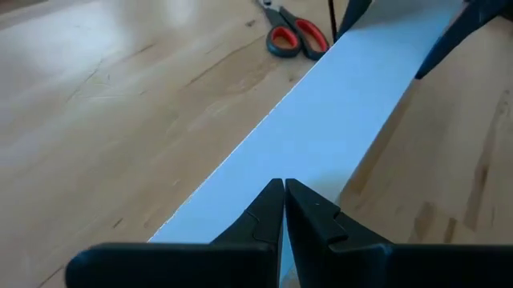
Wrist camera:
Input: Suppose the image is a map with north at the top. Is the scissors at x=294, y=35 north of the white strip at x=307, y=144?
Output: yes
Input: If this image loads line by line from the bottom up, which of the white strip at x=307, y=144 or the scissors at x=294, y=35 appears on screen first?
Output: the white strip
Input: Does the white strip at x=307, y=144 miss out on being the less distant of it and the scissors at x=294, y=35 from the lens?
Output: no
